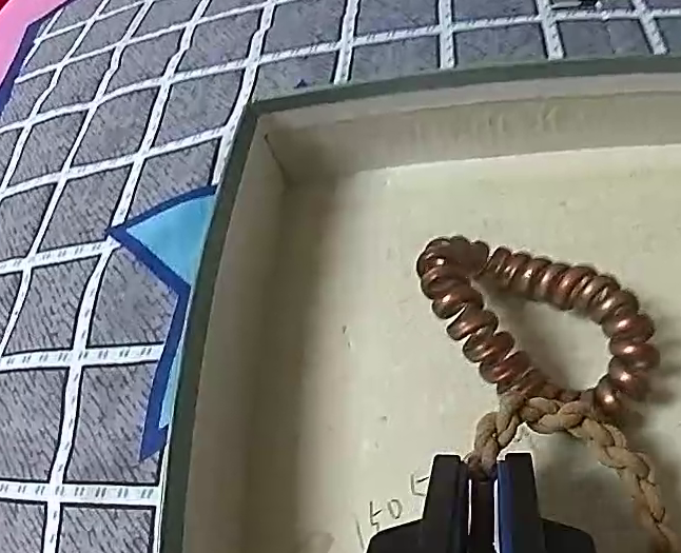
Roughly how far is the spot at (146, 457) from the spot at (349, 117) in the actual scene, in m? Reply in plain English. Between the spot at (146, 457) and the spot at (349, 117), the distance is 0.11 m.
Work out how far the spot at (611, 436) is from the spot at (586, 375). Use m. Reply in plain English. The distance from the spot at (611, 436) to the spot at (586, 375) is 0.02 m.
Please report the distance between the lens and the spot at (19, 459). Use m. Reply in plain English. The camera is separated from the spot at (19, 459) by 0.18 m.
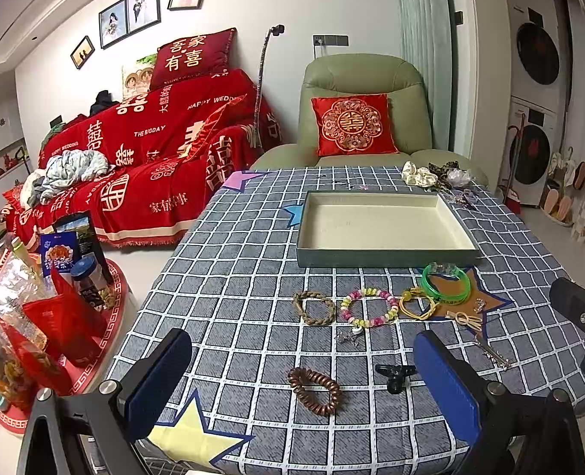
Roughly how far is the spot at (323, 303) from the spot at (517, 273) in the actual scene, in m? Reply in plain English. Between the spot at (323, 303) and the spot at (517, 273), the distance is 0.34 m.
Work out how far the spot at (229, 166) is from the spot at (198, 119). Use m. Reply in plain English. The distance from the spot at (229, 166) to the spot at (198, 119) is 0.74 m.
Please report the distance between the lens and the spot at (323, 303). Use m. Reply in plain English. The camera is separated from the spot at (323, 303) by 0.33 m.
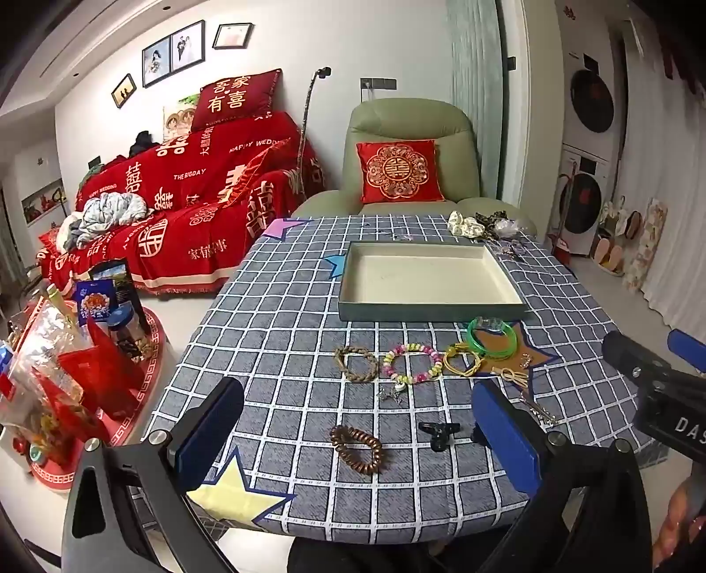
Roughly how far is the spot at (398, 107) from the spot at (461, 193) in the actual scene, in m? Reply in plain English. Between the spot at (398, 107) and the spot at (461, 193), the distance is 0.63 m.
Work out how far the spot at (190, 333) is from the spot at (425, 345). Use m. Reply in plain English. The distance from the spot at (190, 333) to the spot at (425, 345) is 1.26 m.
Please report the distance between the lens and the spot at (162, 279). Use m. Reply in plain English. The camera is separated from the spot at (162, 279) by 1.31 m.
